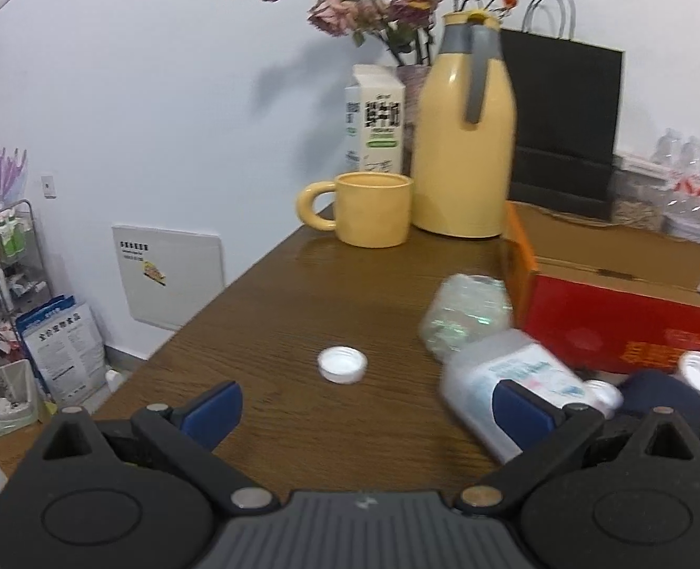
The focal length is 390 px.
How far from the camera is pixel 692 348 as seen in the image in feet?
0.71

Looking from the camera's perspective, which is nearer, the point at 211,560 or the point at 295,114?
the point at 211,560

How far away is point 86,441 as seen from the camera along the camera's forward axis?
7.1 cm

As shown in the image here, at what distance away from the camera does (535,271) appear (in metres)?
0.24

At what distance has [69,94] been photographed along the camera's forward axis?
906 millimetres

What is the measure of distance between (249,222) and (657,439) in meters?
0.92

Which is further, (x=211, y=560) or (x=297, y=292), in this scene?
(x=297, y=292)

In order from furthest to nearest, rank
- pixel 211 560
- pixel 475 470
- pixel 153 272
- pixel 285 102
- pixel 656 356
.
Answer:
pixel 153 272
pixel 285 102
pixel 656 356
pixel 475 470
pixel 211 560

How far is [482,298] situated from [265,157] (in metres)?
0.70

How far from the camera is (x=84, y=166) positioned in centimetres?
100.1

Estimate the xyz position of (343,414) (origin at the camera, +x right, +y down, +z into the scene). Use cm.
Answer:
(-0.5, 7.9, 23.2)

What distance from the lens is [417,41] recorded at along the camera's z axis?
1.776 feet

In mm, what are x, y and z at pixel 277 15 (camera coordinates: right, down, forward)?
(-162, -573, 686)

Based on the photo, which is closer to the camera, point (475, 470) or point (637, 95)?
point (475, 470)

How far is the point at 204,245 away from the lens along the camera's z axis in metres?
0.97

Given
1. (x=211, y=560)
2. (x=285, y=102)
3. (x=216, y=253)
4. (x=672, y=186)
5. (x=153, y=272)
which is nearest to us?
(x=211, y=560)

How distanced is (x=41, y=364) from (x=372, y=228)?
1259 mm

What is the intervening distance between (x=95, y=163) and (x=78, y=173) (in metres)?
0.10

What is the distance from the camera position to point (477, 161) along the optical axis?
470mm

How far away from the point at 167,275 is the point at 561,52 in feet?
3.59

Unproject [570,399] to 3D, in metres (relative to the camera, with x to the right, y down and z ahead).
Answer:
(0.116, 0.061, 0.179)

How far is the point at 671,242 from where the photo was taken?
380 millimetres

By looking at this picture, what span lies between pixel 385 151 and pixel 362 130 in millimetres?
51
